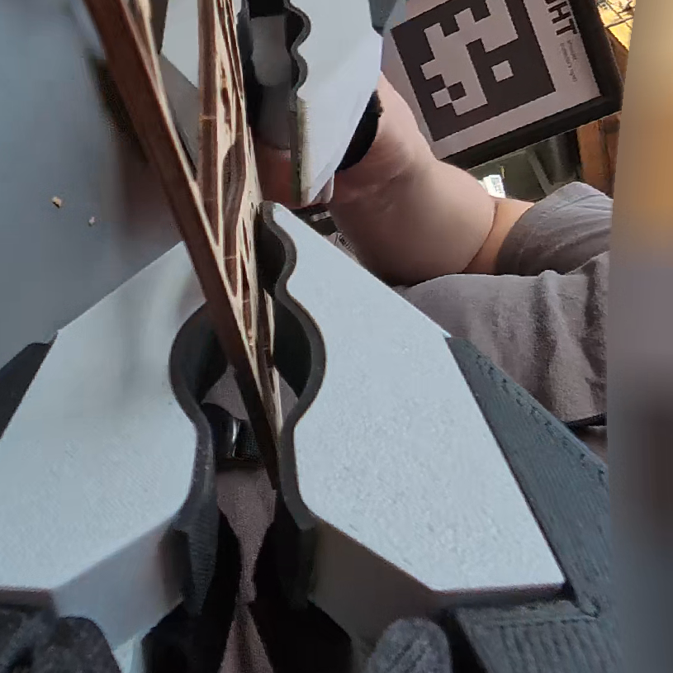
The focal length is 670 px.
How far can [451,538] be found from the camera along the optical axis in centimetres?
7.3

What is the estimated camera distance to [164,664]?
0.156m

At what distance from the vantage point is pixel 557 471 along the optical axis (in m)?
0.081

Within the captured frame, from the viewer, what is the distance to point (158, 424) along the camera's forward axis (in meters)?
0.082

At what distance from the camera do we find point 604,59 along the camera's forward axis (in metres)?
0.784

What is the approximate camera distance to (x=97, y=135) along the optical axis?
189 millimetres

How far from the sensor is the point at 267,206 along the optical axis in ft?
0.434

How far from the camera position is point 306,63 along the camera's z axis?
6.83 inches

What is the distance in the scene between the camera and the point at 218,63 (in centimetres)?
10.9
